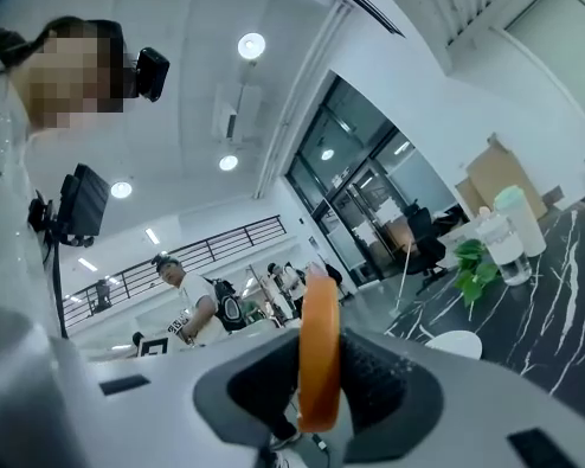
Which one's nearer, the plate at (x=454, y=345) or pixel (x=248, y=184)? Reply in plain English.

That's the plate at (x=454, y=345).

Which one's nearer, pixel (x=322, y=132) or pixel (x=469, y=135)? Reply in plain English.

That's pixel (x=469, y=135).

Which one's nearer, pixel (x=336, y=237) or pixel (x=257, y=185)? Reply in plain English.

That's pixel (x=336, y=237).

